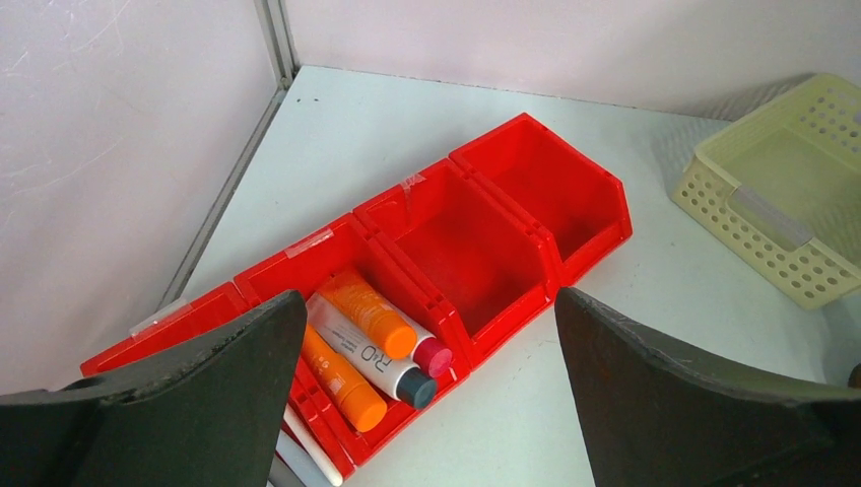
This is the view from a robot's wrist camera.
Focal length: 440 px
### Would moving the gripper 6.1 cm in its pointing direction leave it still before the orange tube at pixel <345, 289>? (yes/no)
yes

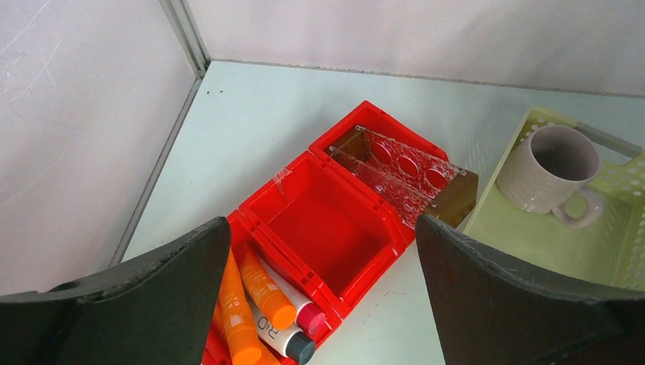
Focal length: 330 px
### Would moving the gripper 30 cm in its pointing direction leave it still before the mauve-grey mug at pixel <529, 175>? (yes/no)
no

